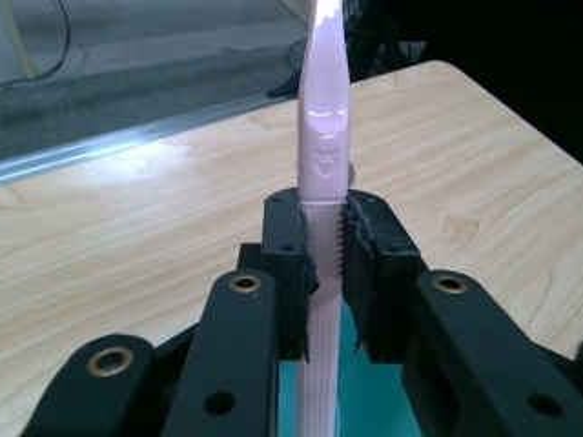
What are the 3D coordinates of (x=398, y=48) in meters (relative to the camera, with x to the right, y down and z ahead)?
(0.426, -0.683, 1.591)

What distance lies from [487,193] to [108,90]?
1.302m

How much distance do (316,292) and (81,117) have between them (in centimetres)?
133.0

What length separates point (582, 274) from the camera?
12.70 inches

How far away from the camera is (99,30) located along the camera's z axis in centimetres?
149.1

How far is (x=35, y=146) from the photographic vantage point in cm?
110.3

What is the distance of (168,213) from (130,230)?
28 millimetres

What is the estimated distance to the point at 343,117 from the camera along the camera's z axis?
0.285ft

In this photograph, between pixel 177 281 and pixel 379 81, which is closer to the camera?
pixel 177 281

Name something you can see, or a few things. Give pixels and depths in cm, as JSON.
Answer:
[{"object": "small embossed shield emblem", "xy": [325, 162], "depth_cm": 9.1}, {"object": "ribbed handle", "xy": [321, 274], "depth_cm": 9.9}]

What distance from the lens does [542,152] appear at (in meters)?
0.420

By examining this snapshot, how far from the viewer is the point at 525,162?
0.403 meters

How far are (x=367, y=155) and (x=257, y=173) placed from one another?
0.106m

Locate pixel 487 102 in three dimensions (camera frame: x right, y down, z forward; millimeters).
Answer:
(226, -134, 461)

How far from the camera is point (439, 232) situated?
321 millimetres

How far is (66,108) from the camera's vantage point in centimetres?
121.9

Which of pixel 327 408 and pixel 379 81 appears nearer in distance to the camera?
pixel 327 408

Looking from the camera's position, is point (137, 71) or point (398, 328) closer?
point (398, 328)
